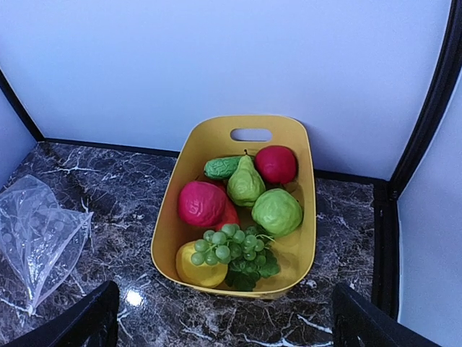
> Benchmarked against the yellow basket at <209, 142>, is the yellow round fruit at <207, 276> farther or closer from the viewer's standpoint?
closer
> Which way should the gripper move sideways to line up with the red round fruit at <275, 160>, left or right?
right
> Looking through the camera, how would the yellow round fruit at <207, 276> have to move, left/right, up/down and forward/back, to end up at the red round fruit at <275, 160>? In metres, please.
right 0.114, then up 0.164, then forward 0.111
> Determine whether the yellow basket at <209, 142> lies to the right or left of the gripper in image coordinates.
left
> Toward which side of the photo does the food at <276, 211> have to be moved to sit in line with the gripper?
left
> To head to the yellow round fruit at <207, 276>, should the yellow basket at <209, 142> move down or up in the image?
down
